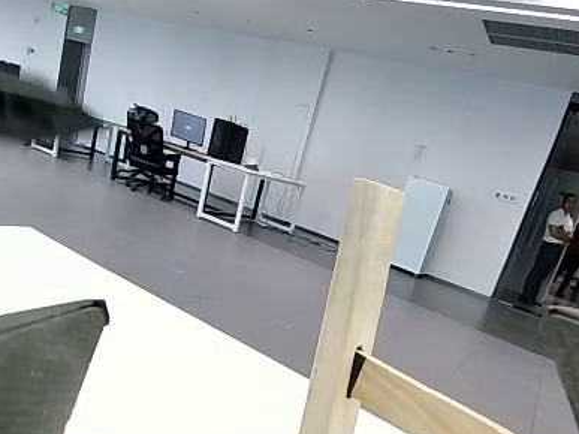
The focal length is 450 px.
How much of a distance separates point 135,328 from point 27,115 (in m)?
0.351

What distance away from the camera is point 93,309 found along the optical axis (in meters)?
0.090

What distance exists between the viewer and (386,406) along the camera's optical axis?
22.9 cm

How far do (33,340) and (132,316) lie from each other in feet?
1.716

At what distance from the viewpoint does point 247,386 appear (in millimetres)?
463

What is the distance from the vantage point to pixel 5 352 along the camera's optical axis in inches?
2.58

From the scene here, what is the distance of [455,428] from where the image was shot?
0.206 m

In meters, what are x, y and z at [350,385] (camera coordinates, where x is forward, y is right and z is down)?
(0.241, 0.034, 0.094)

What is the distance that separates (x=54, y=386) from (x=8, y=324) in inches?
0.57

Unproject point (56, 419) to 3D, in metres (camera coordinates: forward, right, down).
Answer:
(0.075, -0.039, 0.034)

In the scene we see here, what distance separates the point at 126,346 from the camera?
479mm

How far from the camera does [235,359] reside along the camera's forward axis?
0.519 meters

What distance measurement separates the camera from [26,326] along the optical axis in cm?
7.1

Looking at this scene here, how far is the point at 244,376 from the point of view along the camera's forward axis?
48.5 centimetres

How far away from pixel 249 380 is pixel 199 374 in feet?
0.174

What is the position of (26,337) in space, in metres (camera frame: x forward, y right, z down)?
(0.070, -0.039, 0.018)
